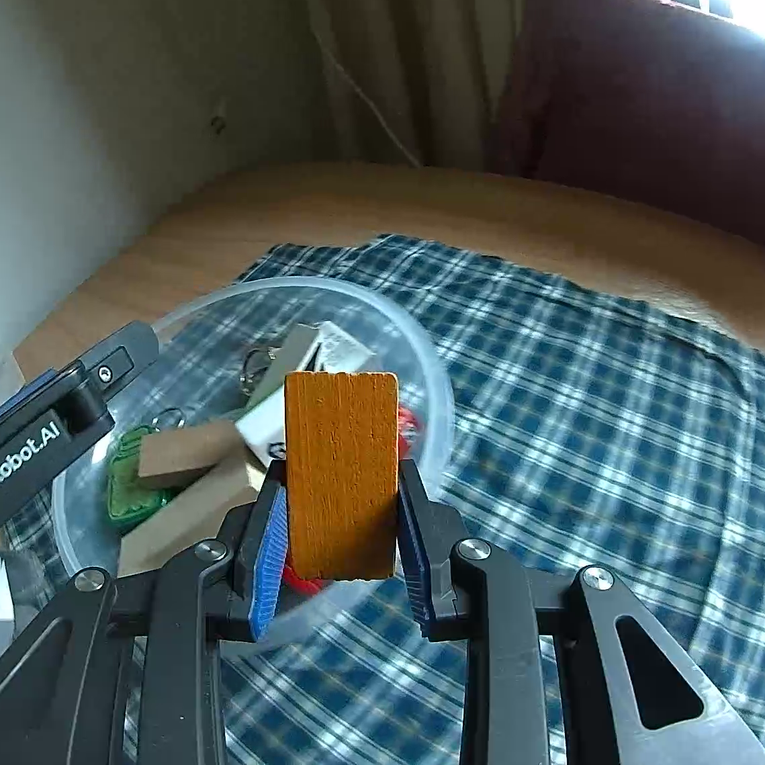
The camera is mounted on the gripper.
Trimming one side off the image so that the plaid cloth at [621, 436] stays in, which side goes, the left or right?
Left

Where would the plaid cloth at [621, 436] land, bottom or top, once the image is given a quarter-turn counterclockwise?
Top

